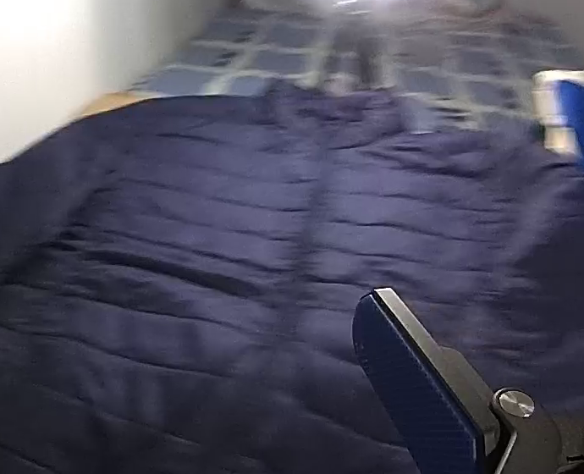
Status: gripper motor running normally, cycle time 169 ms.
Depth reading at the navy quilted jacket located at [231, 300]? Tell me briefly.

It's 420 mm away.

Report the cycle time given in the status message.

169 ms

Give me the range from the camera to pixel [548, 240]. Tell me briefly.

464 mm, roughly.

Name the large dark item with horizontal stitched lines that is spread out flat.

A navy quilted jacket

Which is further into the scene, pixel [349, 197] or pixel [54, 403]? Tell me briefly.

Pixel [349, 197] is further away.

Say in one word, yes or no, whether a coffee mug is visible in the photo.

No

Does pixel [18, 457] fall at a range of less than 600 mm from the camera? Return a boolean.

True

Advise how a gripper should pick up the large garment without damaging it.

Pinch a fold of the fabric gently and lift slowly so it doesn't snag or tear.

